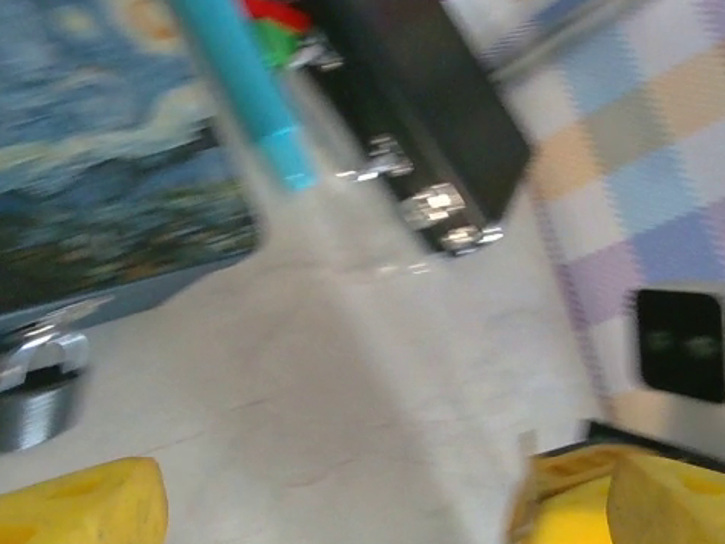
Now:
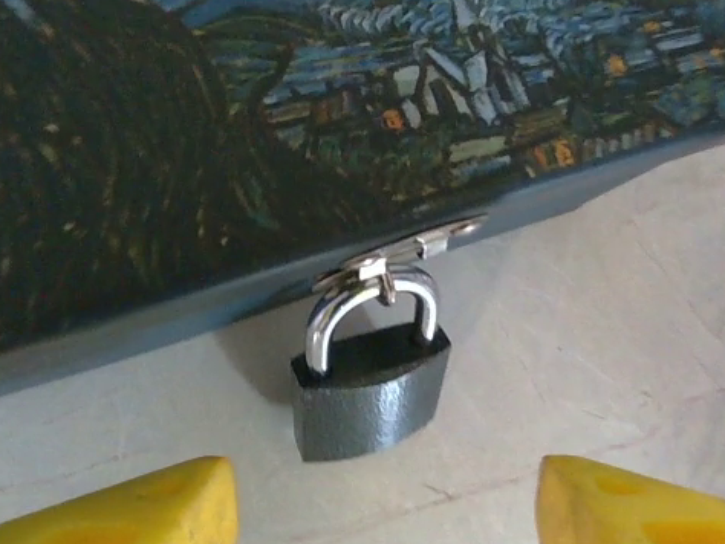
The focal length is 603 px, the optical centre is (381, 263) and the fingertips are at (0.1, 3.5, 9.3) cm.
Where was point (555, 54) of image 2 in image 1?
[139, 232]
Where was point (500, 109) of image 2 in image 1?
[115, 253]
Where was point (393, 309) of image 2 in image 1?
[50, 356]
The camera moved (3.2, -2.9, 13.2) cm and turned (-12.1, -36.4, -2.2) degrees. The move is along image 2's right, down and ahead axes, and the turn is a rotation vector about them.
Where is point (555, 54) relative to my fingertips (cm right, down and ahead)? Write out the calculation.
Match in image 1: (139, 232)
Lens distortion: small
With the camera's turn undone = (139, 232) rotated by (12.1, 36.4, 2.2) degrees = (541, 99)
Disparity in y = 99 − 54 = 45 px
Pixels from centre = 99 − 263 = -164 px
Depth = (focal length × move down − pixels from centre × move ahead) / disparity = (603 × (-2.9) − (-164) × 13.2) / 45 = (-1748.7 − (-2164.8)) / 45 = 416.1 / 45 = 9.2 cm
Right of the camera = (x − centre x) × depth / focal length = (555 − 381) × 9.2 / 603 = 2.7 cm
Down from the camera = (y − centre y) × depth / focal length = (54 − 263) × 9.2 / 603 = -3.2 cm
Offset = (right, down, depth) − fingertips = (2.7, -3.2, 9.2) − (0.1, 3.5, 9.3) = (2.6, -6.7, -0.1) cm
Between the fingers? no
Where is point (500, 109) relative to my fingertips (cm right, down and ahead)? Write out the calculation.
Match in image 1: (115, 253)
Lens distortion: small, but the shift is too small to rely on once the turn is undone
Depth ≈ 7.9 cm
Right of the camera = (x − centre x) × depth / focal length = (500 − 381) × 7.9 / 603 = 1.6 cm
Down from the camera = (y − centre y) × depth / focal length = (109 − 263) × 7.9 / 603 = -2.0 cm
Offset = (right, down, depth) − fingertips = (1.6, -2.0, 7.9) − (0.1, 3.5, 9.3) = (1.5, -5.5, -1.4) cm
Between the fingers? no
